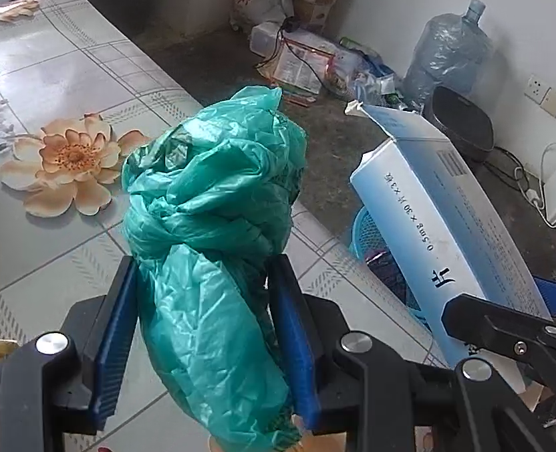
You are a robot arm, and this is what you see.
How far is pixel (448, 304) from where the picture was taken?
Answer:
Approximately 6.3 in.
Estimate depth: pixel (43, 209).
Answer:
Approximately 9.0 in.
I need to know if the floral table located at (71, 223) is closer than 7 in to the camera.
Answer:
No.
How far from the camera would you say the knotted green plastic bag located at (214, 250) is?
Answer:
Approximately 4.1 in.
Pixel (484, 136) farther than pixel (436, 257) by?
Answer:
Approximately 37.1 in.
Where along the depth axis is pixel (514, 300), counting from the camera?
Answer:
Approximately 6.6 in.
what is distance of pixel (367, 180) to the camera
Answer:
Approximately 7.3 in.
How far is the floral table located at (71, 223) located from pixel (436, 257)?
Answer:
Approximately 8.0 in.
